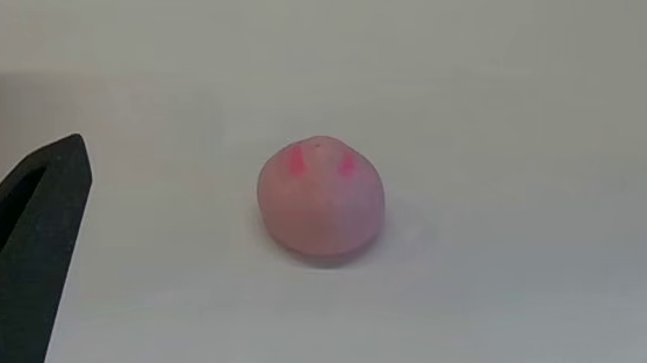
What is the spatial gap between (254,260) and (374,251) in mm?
59

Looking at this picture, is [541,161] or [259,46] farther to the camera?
[259,46]

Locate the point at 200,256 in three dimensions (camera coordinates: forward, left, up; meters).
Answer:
(0.367, 0.061, -0.037)

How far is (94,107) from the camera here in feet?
1.536

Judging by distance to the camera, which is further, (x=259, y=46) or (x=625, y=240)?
(x=259, y=46)

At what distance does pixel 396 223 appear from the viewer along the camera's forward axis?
15.17 inches

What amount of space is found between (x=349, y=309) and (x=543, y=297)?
0.293 feet

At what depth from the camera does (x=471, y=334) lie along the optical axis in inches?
12.99

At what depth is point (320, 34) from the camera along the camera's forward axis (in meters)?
0.538

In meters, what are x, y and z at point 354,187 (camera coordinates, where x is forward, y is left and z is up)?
(0.337, -0.014, -0.003)

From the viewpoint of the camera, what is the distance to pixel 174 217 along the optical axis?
389mm

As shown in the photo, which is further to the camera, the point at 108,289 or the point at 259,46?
the point at 259,46

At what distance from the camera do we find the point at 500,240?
1.227 ft

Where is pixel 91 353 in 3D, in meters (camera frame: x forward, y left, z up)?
(0.323, 0.101, -0.075)

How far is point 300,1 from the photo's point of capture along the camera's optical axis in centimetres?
57.7

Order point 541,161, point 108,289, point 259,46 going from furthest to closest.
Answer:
point 259,46 > point 541,161 > point 108,289

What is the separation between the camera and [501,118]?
454 millimetres

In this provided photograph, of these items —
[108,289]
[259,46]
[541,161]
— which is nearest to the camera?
[108,289]

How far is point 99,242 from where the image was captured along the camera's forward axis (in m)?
0.375

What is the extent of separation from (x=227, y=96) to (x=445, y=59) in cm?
14.9

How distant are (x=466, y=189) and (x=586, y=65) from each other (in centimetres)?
15.9

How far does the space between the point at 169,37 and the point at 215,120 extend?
11.2 cm

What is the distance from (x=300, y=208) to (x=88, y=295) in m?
0.108
